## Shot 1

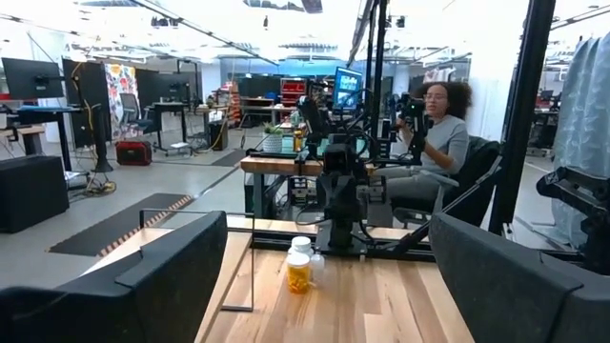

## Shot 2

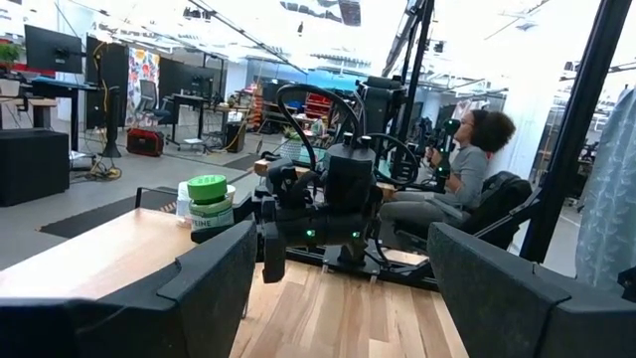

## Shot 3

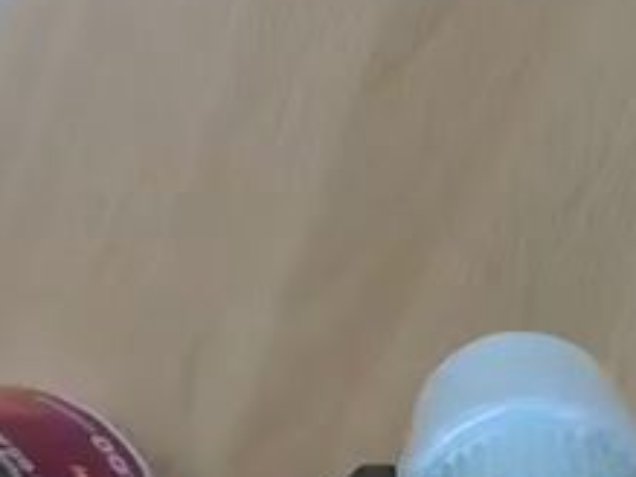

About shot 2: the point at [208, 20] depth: 5.35 m
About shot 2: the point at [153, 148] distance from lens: 4.96 m
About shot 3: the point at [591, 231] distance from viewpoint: 0.18 m
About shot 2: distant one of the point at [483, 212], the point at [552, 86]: the point at [552, 86]
